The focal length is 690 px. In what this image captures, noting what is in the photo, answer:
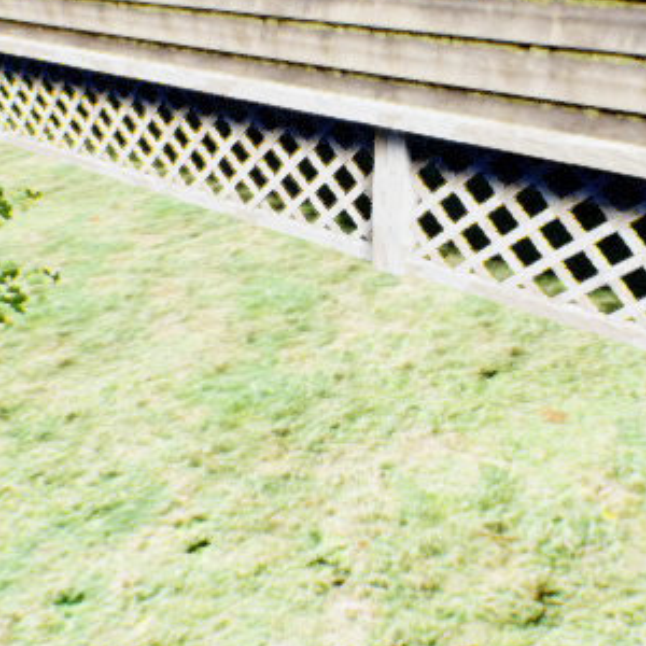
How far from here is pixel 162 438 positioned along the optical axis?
3.16 m

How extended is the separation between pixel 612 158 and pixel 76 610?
9.15 feet

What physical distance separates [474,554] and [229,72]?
324 cm

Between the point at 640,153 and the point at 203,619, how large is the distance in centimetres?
254

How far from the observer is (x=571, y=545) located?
2.61m

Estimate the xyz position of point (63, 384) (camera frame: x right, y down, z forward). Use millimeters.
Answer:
(-1279, 279, 3506)

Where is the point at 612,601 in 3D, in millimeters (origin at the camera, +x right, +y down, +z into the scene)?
(980, 920, 2424)

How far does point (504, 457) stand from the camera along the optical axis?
2.98 meters

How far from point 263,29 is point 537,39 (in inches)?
67.8

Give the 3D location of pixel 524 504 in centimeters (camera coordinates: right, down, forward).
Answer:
(79, 69, 278)

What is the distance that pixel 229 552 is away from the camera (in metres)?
2.65

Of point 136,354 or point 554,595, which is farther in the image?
point 136,354

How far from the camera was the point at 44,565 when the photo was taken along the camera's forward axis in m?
2.64

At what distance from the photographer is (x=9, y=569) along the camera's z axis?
8.63 ft

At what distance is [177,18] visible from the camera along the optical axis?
14.4ft

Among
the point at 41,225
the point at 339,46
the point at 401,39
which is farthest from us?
the point at 41,225

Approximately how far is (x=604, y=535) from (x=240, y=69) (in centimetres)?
331

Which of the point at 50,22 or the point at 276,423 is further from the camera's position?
the point at 50,22

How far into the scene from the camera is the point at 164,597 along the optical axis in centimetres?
251

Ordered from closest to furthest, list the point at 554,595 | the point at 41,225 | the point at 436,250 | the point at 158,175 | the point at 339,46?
the point at 554,595 < the point at 339,46 < the point at 436,250 < the point at 41,225 < the point at 158,175

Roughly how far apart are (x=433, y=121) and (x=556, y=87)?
0.64 metres

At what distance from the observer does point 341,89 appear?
12.7 ft

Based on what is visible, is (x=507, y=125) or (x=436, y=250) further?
(x=436, y=250)
